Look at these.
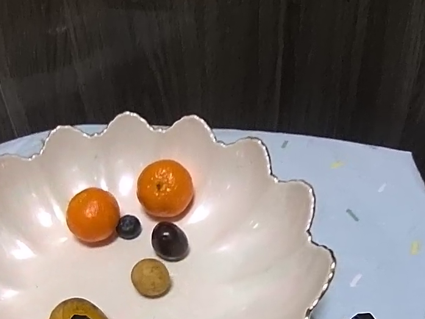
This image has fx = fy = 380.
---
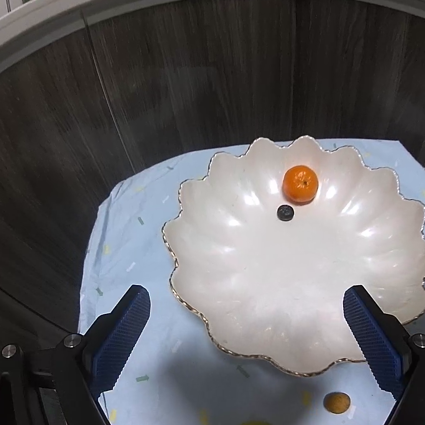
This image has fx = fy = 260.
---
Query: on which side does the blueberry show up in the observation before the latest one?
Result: left
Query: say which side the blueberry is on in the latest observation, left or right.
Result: right
